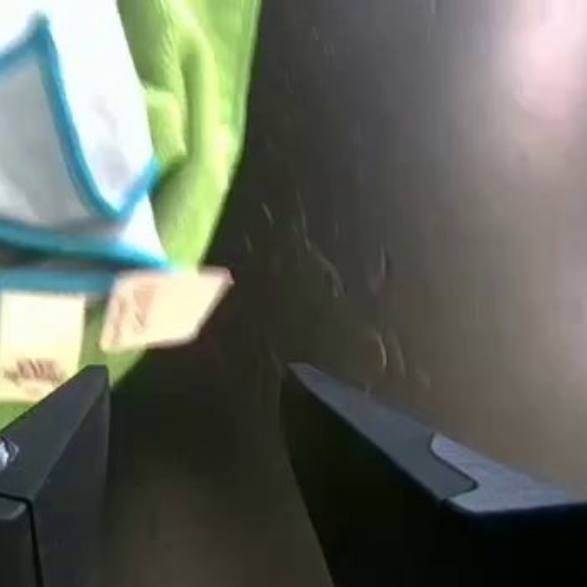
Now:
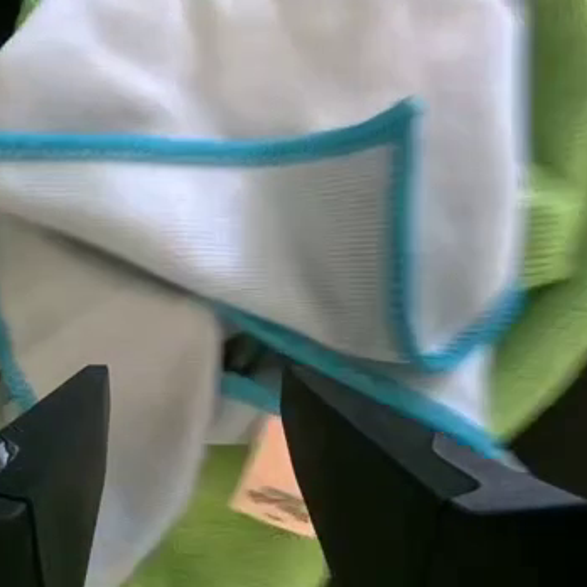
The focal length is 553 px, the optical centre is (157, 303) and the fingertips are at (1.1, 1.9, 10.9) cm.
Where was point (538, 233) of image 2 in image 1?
[160, 123]
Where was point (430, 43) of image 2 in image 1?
out of view
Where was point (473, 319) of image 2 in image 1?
[133, 181]
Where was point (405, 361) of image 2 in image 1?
[98, 221]
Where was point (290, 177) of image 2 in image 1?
out of view
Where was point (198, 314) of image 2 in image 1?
out of view
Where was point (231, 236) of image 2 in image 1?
out of view
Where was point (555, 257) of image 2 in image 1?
[175, 140]
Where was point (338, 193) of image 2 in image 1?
[8, 96]
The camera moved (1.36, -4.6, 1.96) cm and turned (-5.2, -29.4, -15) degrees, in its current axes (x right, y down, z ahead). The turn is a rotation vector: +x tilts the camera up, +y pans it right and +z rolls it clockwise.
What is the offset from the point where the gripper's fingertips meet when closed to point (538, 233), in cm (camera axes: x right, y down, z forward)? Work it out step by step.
Match in image 1: (160, 123)
Lens distortion: small
With the camera's turn undone = (160, 123) rotated by (5.2, 29.4, 15) degrees = (546, 78)
Disparity in y = 78 - 233 = -155 px
Pixels from centre = 78 - 303 = -225 px
Depth = (focal length * move down - pixels from centre * move ahead) / disparity = (553 * (-4.6) - (-225) * 1.96) / (-155) = (-2543.8 - (-441)) / (-155) = -2102.8 / (-155) = 13.6 cm
Right of the camera = (x - centre x) * depth / focal length = (538 - 157) * 13.6 / 553 = 9.4 cm
Down from the camera = (y - centre y) * depth / focal length = (233 - 303) * 13.6 / 553 = -1.7 cm
From the fingertips = (right, down, depth) - fingertips = (9.4, -1.7, 13.6) - (1.1, 1.9, 10.9) = (8.3, -3.6, 2.7) cm
Would closing now pinch that exact spot? no
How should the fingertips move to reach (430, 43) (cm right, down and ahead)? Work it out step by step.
Match in image 1: out of view, so can't triangulate
Depth ~ 14.2 cm
Right of the camera ~ 7.1 cm
Down from the camera ~ -6.8 cm
From the fingertips = (right, down, depth) - fingertips = (7.1, -6.8, 14.2) - (1.1, 1.9, 10.9) = (6.0, -8.7, 3.3) cm
Would closing now pinch that exact spot? no
